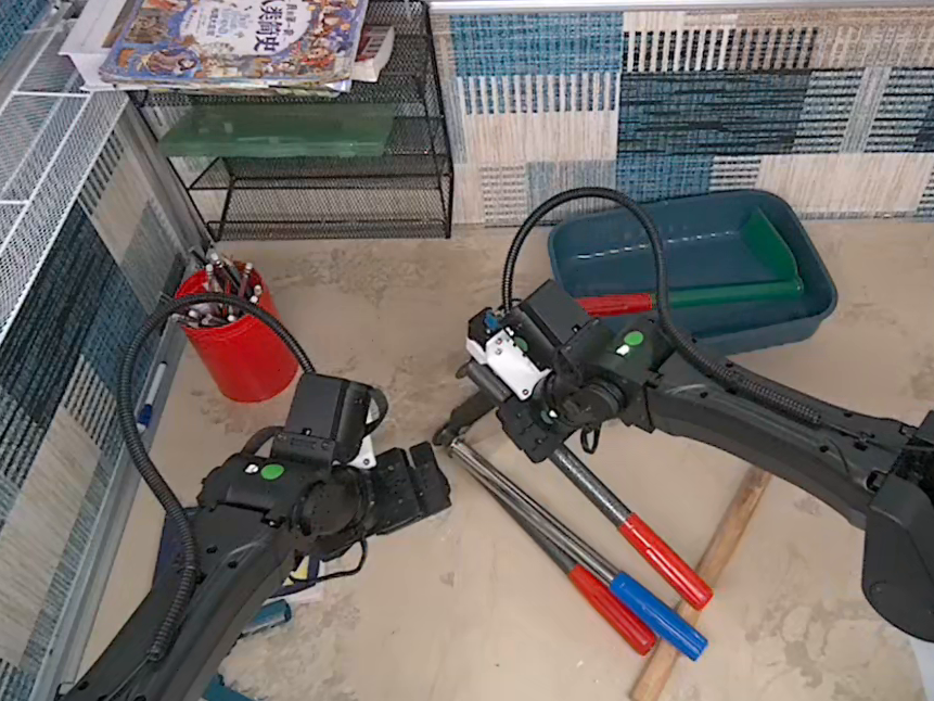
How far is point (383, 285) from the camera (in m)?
1.176
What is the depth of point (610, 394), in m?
0.628
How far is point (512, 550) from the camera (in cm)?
91.9
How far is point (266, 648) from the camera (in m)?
0.857
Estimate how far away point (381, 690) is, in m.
0.836
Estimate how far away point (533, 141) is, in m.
1.157
